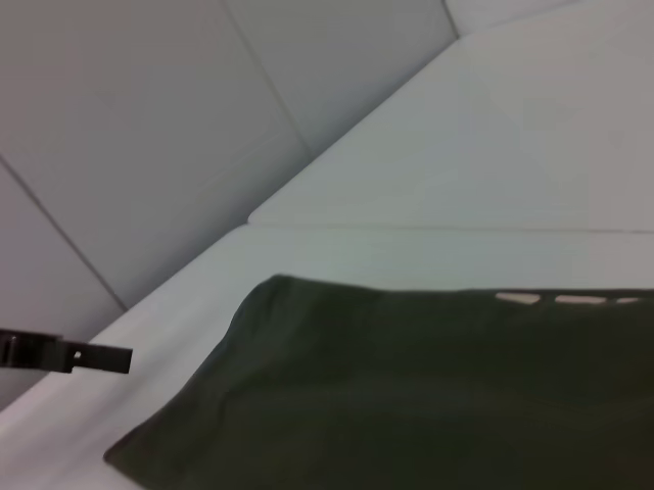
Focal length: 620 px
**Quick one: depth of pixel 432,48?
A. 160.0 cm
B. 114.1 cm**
B

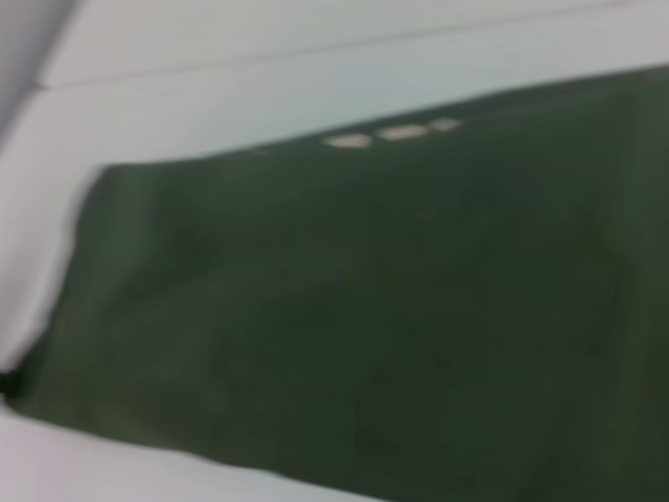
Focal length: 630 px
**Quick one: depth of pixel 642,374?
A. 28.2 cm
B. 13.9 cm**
A

